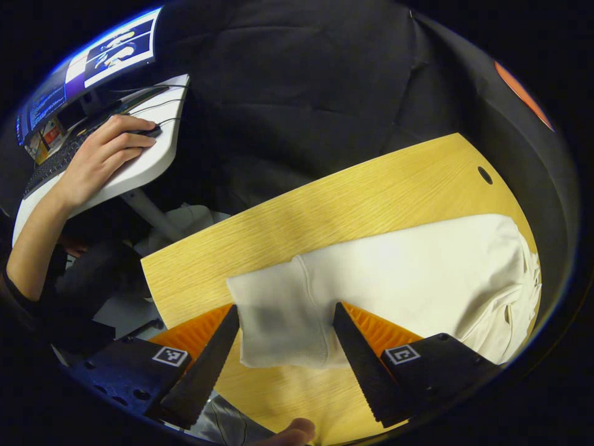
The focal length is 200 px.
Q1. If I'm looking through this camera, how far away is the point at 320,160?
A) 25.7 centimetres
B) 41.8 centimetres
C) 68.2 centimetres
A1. C

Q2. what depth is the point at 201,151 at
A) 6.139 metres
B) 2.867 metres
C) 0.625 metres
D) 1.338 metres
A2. C

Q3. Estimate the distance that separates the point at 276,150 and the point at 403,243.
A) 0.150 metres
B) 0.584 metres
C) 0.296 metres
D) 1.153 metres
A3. B

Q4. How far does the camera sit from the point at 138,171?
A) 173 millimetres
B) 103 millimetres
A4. A

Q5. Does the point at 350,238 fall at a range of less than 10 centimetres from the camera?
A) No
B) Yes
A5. A

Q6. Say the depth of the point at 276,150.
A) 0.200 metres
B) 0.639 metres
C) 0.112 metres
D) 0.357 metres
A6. B

